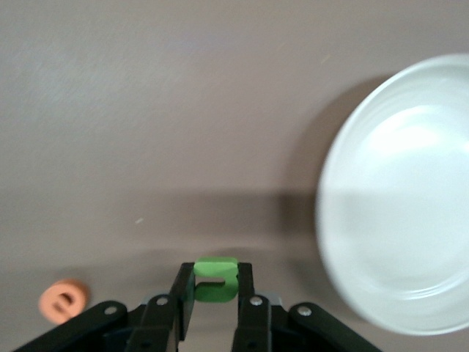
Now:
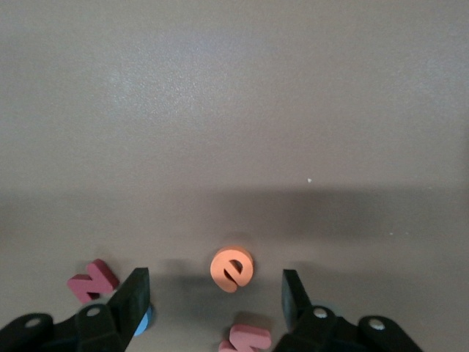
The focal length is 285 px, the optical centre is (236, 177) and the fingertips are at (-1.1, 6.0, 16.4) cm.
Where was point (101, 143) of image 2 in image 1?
out of view
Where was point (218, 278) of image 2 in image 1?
[45, 311]
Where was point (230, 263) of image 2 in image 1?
[60, 296]
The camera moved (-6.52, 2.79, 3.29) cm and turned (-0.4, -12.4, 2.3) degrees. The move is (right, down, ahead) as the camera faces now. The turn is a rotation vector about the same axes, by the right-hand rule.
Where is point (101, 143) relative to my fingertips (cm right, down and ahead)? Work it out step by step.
Same point in image 1: out of view, so can't triangulate
Estimated depth ~ 17.3 cm
Right of the camera = (x - centre x) * depth / focal length = (101 - 236) * 17.3 / 285 = -8.2 cm
Down from the camera = (y - centre y) * depth / focal length = (143 - 177) * 17.3 / 285 = -2.1 cm
Offset = (right, down, depth) - fingertips = (-8.2, -2.1, 17.3) - (-1.1, 6.0, 16.4) = (-7.1, -8.1, 0.9) cm
Between the fingers? no
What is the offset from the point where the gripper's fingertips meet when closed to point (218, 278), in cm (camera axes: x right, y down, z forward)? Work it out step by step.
Same point in image 1: (45, 311)
Lens distortion: small
With the camera's turn undone = (45, 311) rotated by (0.4, 12.4, -2.3) degrees = (129, 300)
Shift in x = 129 - 218 = -89 px
Pixels from centre = 129 - 236 = -107 px
Depth = (focal length * move right - pixels from centre * move ahead) / shift = (285 * (-6.52) - (-107) * 3.29) / (-89) = (-1858.2 - (-352.03)) / (-89) = -1506.17 / (-89) = 16.9 cm
Right of the camera = (x - centre x) * depth / focal length = (218 - 236) * 16.9 / 285 = -1.1 cm
Down from the camera = (y - centre y) * depth / focal length = (278 - 177) * 16.9 / 285 = 6.0 cm
Offset = (right, down, depth) - fingertips = (-1.1, 6.0, 16.9) - (-1.1, 6.0, 16.4) = (0.0, 0.0, 0.5) cm
Between the fingers? maybe
